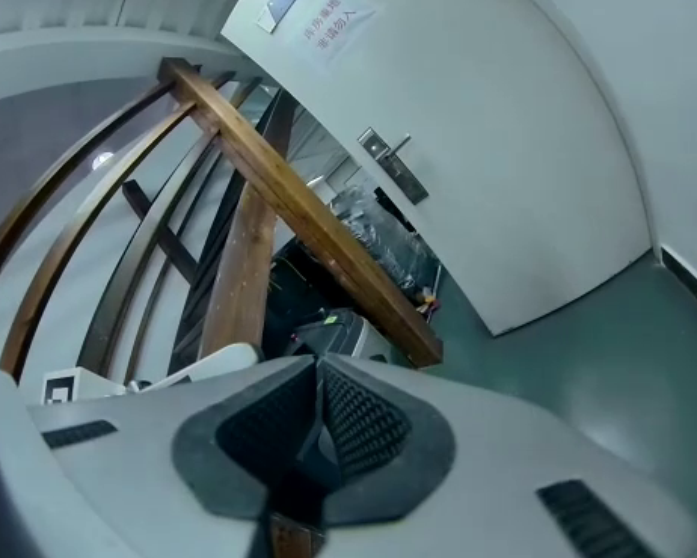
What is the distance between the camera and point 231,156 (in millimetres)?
949

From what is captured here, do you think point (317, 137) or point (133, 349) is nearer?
point (133, 349)

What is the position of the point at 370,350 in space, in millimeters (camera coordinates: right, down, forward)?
(84, 268, 851)

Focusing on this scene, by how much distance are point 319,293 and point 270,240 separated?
77.0 cm

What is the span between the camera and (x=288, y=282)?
152.1 centimetres

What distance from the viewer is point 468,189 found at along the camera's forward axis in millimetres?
784

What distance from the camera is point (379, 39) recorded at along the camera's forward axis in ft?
1.806

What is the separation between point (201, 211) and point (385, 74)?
2.399m

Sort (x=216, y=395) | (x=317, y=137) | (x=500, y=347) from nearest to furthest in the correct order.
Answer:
(x=216, y=395)
(x=500, y=347)
(x=317, y=137)

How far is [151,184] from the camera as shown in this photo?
173.5 centimetres

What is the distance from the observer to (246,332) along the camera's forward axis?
2.426ft

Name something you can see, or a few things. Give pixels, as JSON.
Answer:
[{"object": "paper notice", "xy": [335, 18]}]

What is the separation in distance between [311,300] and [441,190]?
1126 mm

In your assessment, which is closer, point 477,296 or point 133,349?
point 477,296

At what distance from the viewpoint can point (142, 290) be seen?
1.526 metres

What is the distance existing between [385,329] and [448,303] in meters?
0.633

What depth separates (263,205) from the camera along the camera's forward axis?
1.030 metres

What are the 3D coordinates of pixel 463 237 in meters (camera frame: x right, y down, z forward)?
(0.479, -0.161, 0.897)
